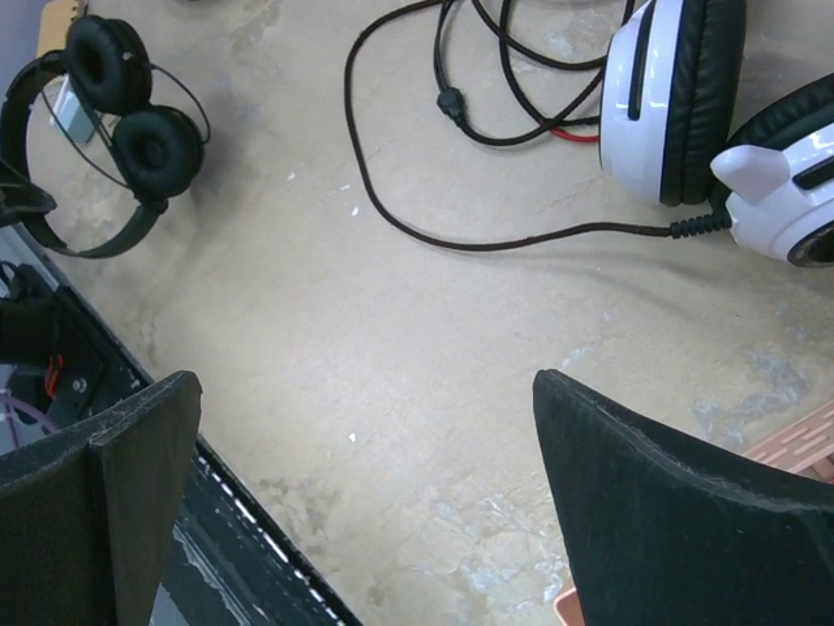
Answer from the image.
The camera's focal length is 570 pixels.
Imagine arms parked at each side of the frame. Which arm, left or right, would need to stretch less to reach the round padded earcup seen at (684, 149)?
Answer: right
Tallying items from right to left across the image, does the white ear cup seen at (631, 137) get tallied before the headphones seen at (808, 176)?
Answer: no
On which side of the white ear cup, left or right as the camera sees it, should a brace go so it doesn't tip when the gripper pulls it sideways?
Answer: left
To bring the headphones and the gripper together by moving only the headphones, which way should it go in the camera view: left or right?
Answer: left
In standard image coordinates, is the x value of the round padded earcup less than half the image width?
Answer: no
